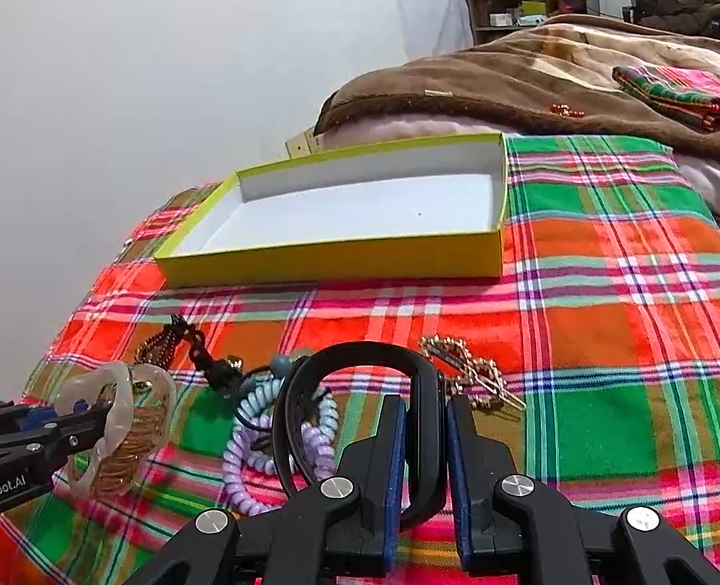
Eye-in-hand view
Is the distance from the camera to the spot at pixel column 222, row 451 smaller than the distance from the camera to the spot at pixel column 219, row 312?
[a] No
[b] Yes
[b]

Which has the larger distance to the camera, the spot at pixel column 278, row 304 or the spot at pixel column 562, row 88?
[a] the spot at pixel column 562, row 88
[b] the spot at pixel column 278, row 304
[a]

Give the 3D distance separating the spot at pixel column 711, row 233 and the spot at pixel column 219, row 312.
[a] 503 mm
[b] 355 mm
[b]

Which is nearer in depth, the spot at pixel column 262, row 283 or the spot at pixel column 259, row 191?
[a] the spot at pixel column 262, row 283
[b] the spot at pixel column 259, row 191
[a]

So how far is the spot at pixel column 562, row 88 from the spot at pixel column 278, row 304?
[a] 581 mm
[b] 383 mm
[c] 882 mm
[a]

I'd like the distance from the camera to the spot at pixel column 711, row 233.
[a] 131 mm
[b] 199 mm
[b]

